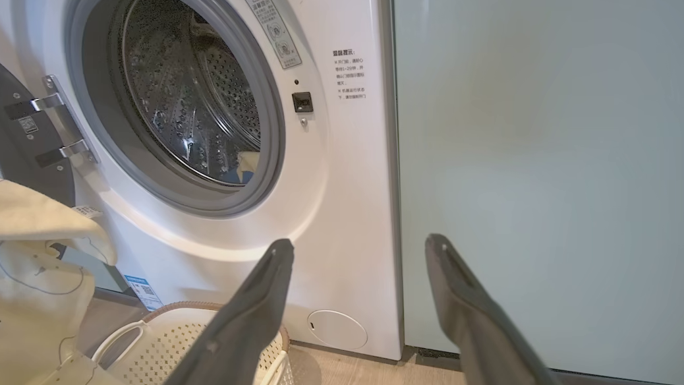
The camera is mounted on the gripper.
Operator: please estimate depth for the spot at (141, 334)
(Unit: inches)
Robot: 22.3 in
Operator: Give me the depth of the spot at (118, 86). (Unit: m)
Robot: 0.531 m
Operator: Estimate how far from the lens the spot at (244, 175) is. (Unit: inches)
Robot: 25.8 in
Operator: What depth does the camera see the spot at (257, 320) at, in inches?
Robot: 3.0 in
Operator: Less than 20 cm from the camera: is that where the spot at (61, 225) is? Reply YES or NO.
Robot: NO
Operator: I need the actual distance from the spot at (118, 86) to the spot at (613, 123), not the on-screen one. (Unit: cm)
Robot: 66.2 cm
